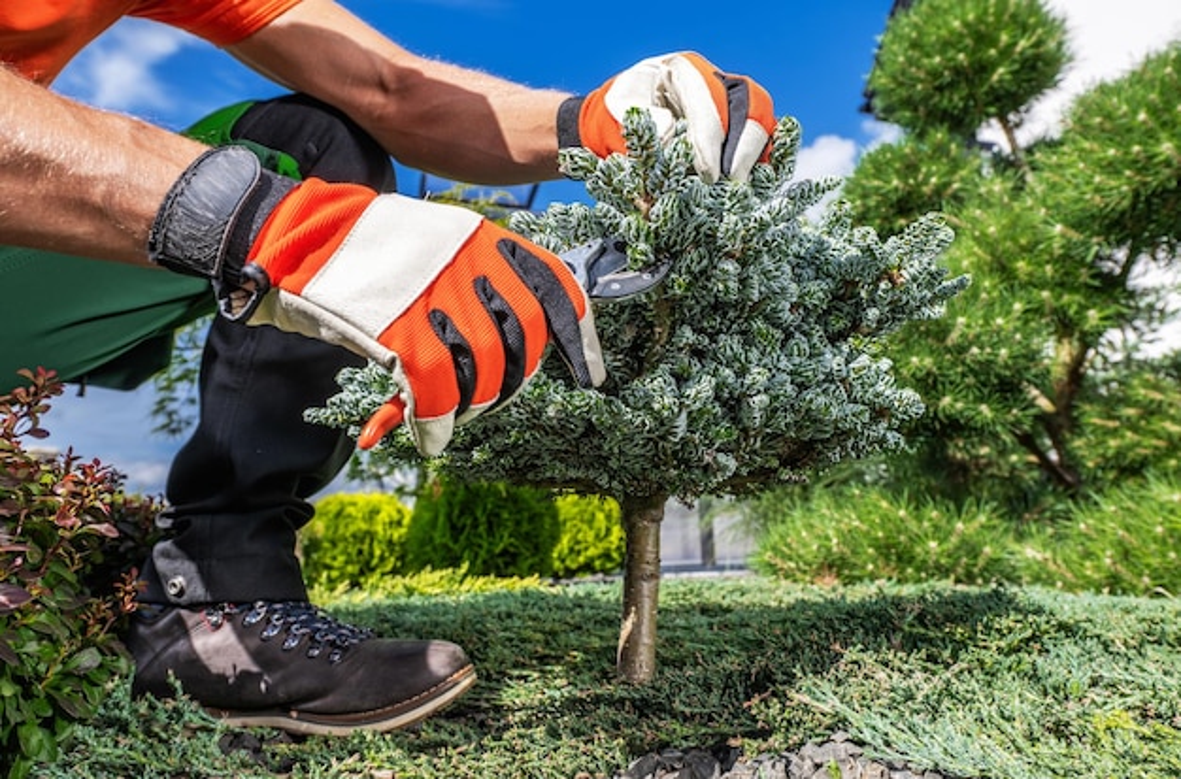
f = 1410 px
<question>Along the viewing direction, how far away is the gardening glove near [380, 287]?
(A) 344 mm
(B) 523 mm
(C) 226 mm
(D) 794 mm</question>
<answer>(D)</answer>
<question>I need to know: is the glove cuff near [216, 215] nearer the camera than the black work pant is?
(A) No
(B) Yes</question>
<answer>(B)</answer>
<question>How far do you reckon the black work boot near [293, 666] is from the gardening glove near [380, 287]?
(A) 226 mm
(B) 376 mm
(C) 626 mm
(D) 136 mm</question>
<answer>(B)</answer>
